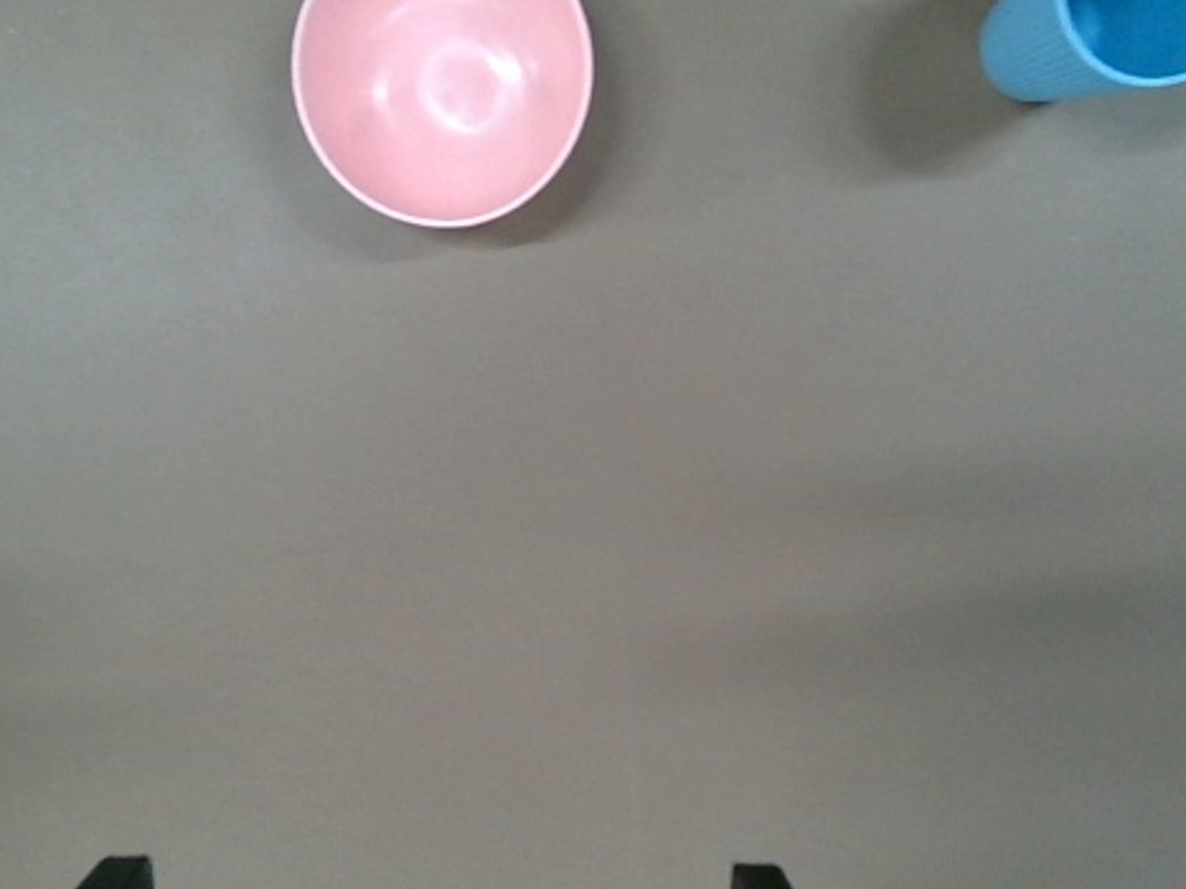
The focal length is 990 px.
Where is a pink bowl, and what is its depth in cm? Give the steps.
Location: (440, 54)
Edge pixels: (293, 69), (593, 69)
Size in pixels = 593 - 293 = 300 px
Real size ≈ 13.7 cm
Depth = focal length · real size / size in pixels = 990 · 13.7 / 300 = 45.2 cm
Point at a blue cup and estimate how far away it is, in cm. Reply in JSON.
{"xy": [1133, 1], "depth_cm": 44.3}
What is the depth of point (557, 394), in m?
0.525
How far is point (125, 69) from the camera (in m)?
0.499
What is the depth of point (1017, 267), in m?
0.497
